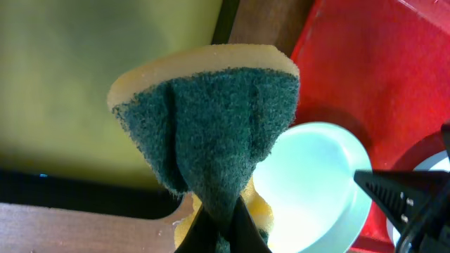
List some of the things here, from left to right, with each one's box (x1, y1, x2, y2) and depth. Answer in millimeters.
- black rectangular tray: [0, 0, 240, 219]; 194 mm
- light blue plate: [254, 122, 371, 253]; 273 mm
- red tray: [292, 0, 450, 253]; 254 mm

